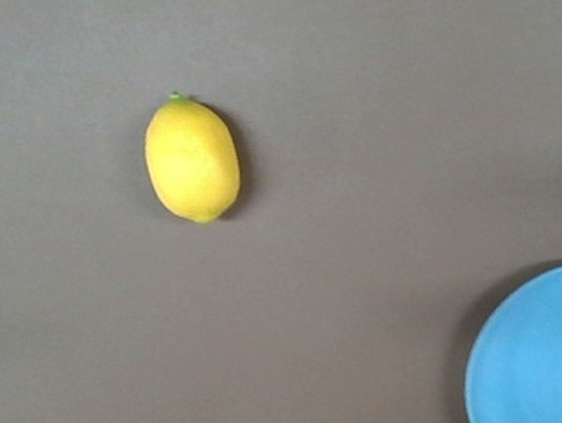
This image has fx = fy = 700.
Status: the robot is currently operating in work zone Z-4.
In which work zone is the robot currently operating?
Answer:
Work zone Z-4.
So how far away from us is pixel (122, 359) in this picture?
Answer:
Around 0.567 m.
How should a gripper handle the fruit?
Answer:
Grasp it gently across its narrower sides.
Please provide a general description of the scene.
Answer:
A yellow lemon with a small green tip rests on a plain, grey-brown surface. Part of a round, blue object resembling a plate is visible at the lower right edge. The rest of the surface is empty.
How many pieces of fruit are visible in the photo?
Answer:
There is one piece of fruit.
Would you say the yellow lemon located at (192, 162) or pixel (72, 287) is farther from the camera?
Answer:
Pixel (72, 287).
